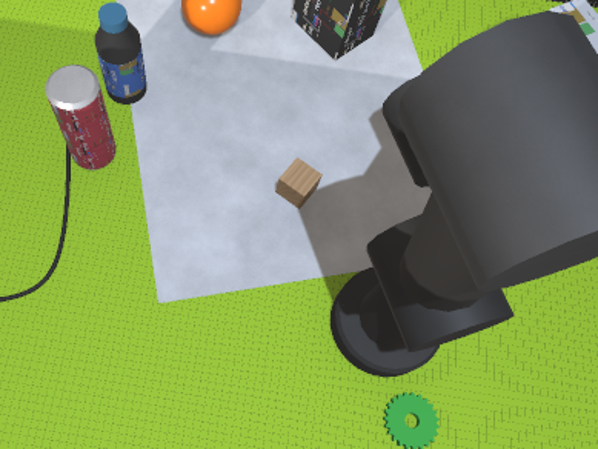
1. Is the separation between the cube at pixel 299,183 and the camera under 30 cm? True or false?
False
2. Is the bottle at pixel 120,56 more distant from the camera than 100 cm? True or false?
False
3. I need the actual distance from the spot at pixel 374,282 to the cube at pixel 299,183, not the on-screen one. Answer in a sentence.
The Euclidean distance from the spot at pixel 374,282 to the cube at pixel 299,183 measures 13.5 cm.
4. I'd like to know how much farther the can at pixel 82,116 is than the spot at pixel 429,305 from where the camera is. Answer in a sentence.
The can at pixel 82,116 is farther from the camera than the spot at pixel 429,305 by 11.4 cm.
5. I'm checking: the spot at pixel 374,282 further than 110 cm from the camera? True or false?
False
